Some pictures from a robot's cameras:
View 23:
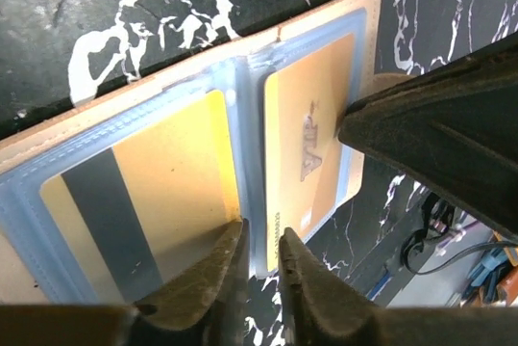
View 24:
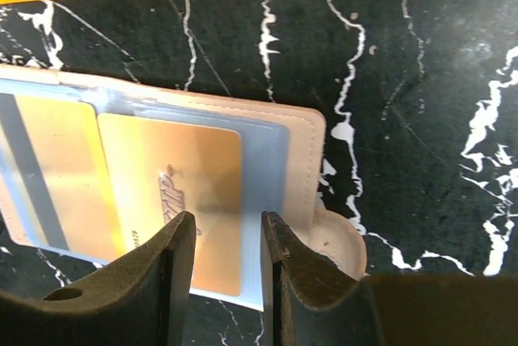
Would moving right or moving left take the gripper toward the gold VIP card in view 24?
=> Left
